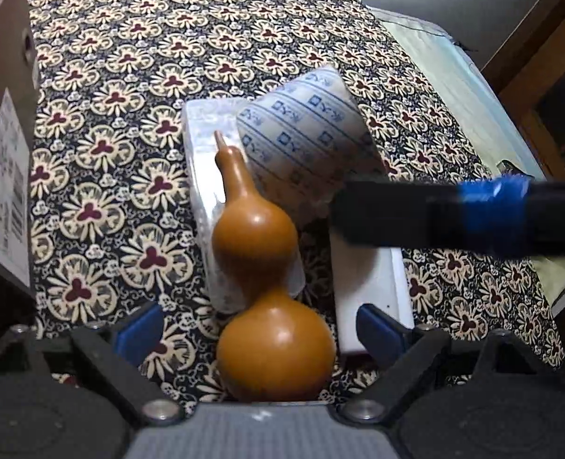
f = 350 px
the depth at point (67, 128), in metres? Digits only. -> 0.215
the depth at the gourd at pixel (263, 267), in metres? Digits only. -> 0.149
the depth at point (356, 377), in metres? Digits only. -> 0.199
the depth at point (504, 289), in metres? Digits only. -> 0.266
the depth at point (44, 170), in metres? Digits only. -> 0.198
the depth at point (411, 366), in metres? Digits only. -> 0.076
